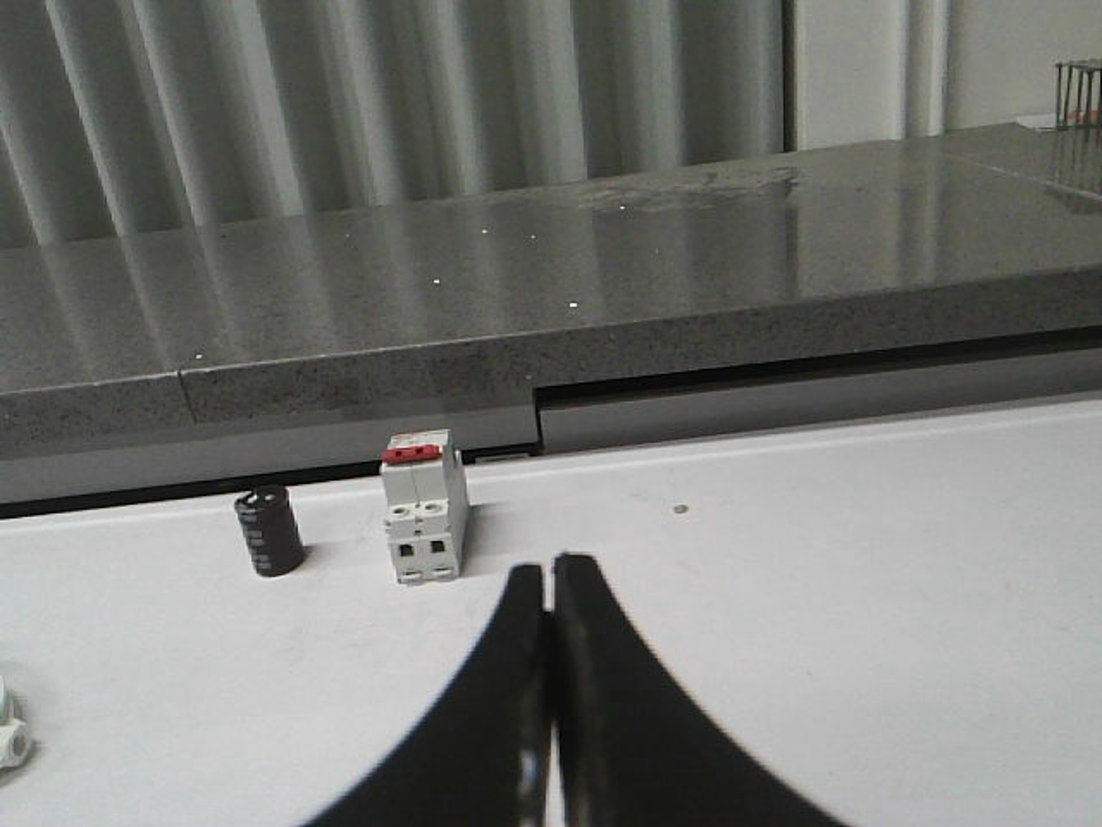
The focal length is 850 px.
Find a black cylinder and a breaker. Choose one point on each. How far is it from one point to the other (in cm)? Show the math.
Black cylinder: pixel (266, 517), depth ≈ 48.8 cm
Breaker: pixel (422, 466), depth ≈ 46.6 cm
Difference across the image ≈ 9.8 cm
Depth difference = 48.8 - 46.6 = 2.2 cm
Straight-line distance = sqrt(difference across the image^2 + depth difference^2) = sqrt(9.8^2 + 2.2^2) = 10.0 cm
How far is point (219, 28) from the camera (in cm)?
105.2
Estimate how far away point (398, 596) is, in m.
0.466
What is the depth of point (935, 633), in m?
0.390
